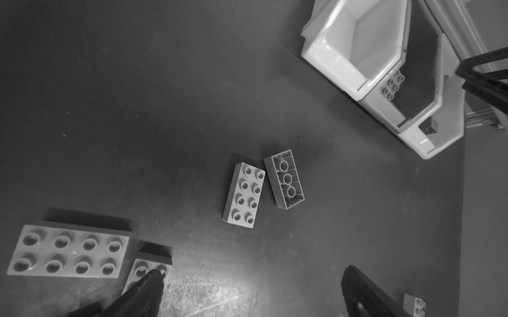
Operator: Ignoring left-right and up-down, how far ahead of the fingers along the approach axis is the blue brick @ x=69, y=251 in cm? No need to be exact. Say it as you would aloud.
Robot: Three centimetres
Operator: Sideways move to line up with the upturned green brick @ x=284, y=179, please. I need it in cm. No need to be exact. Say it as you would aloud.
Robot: Five centimetres right
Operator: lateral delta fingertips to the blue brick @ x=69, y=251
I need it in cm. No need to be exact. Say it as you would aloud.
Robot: Fourteen centimetres left
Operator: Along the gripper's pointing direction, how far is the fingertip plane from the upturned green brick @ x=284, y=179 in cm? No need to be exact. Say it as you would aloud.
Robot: Fourteen centimetres
